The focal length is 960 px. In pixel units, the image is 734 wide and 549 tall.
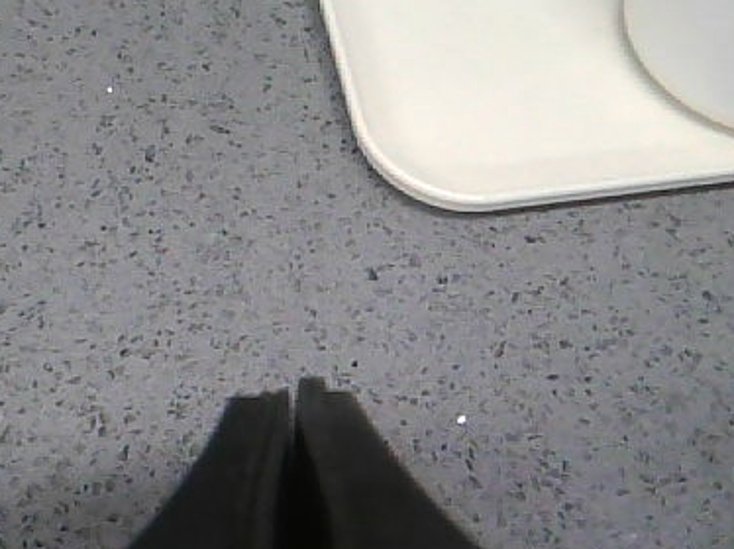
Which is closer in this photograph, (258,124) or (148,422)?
(148,422)

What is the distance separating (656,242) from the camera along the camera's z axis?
296 millimetres

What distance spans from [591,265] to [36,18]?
18.8 centimetres

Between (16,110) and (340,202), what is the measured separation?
101mm

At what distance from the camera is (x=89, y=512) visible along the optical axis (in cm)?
23.2

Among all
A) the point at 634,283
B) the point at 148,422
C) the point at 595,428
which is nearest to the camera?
the point at 148,422

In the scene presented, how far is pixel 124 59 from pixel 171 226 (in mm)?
62

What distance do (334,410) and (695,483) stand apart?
0.18 m

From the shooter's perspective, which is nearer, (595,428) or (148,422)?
(148,422)

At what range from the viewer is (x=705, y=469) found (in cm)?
26.6

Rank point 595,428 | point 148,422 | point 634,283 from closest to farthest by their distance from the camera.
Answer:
point 148,422, point 595,428, point 634,283

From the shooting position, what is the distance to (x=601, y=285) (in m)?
0.29

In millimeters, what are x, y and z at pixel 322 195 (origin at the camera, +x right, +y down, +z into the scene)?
(-13, -24, 284)

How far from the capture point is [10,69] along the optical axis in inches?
11.27

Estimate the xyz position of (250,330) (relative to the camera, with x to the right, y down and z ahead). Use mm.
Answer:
(-32, 15, 261)

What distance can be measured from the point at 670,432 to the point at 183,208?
14.7 cm

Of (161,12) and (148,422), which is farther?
(161,12)

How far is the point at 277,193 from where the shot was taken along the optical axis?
11.10 inches

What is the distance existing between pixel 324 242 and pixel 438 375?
0.05 metres

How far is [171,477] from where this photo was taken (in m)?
0.24

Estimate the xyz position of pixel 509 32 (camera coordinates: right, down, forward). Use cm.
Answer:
(4.7, -8.1, 32.4)

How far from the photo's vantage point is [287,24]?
312 mm

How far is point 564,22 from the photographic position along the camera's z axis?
0.33 metres
